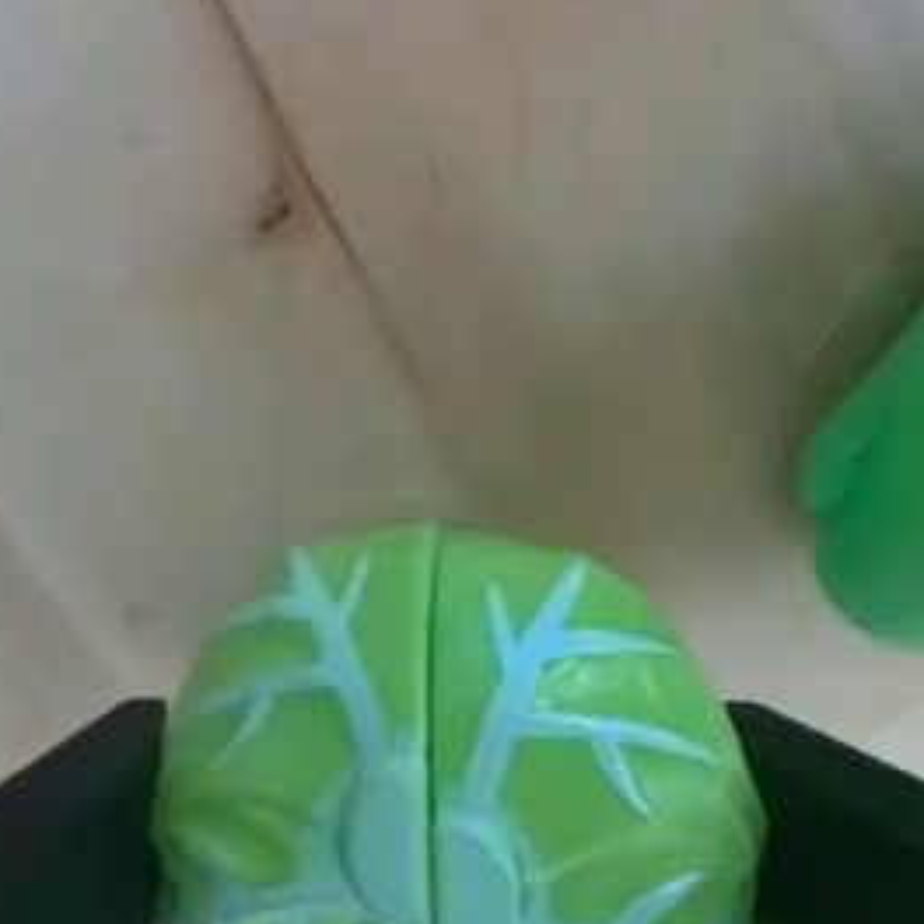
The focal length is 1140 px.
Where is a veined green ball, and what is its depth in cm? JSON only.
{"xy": [463, 810], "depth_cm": 7.9}
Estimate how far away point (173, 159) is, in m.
0.104
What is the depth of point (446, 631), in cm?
8.4
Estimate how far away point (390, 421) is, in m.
0.114
